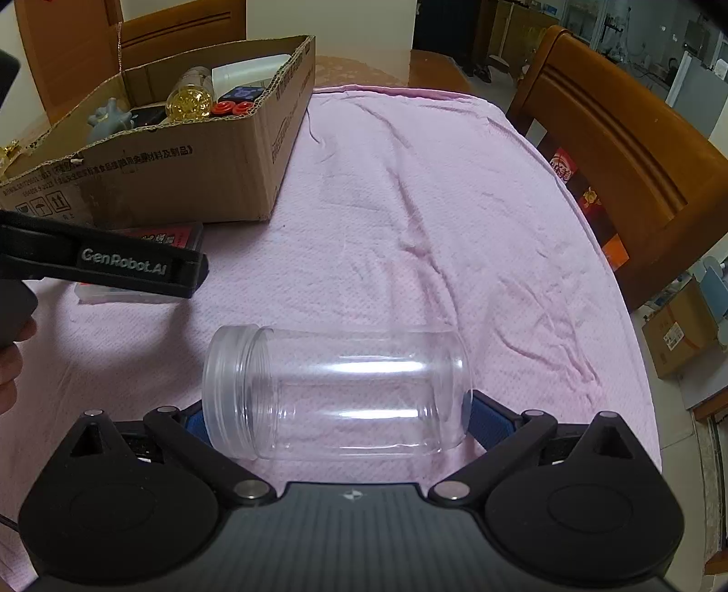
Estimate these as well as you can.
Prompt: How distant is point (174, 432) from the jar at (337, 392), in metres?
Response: approx. 0.060 metres

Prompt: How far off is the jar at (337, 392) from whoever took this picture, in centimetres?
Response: approx. 11.7 centimetres

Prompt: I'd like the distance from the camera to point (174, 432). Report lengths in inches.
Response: approx. 2.8 inches

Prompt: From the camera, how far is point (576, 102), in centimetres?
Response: approx. 32.5 centimetres

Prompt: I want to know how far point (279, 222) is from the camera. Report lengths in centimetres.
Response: approx. 20.9 centimetres

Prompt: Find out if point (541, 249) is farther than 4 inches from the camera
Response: yes

